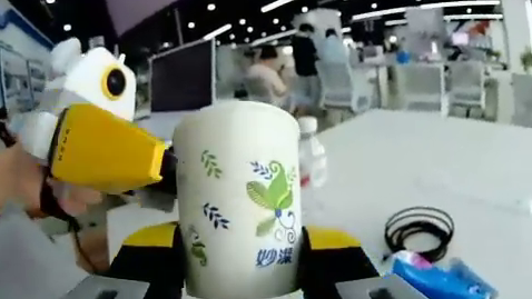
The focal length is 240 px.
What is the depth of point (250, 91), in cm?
294.1
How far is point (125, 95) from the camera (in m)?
0.17
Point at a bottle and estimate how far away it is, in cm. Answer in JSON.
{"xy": [314, 160], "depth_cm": 36.5}
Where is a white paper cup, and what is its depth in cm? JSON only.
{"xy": [234, 147], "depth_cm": 8.9}
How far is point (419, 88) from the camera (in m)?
1.84
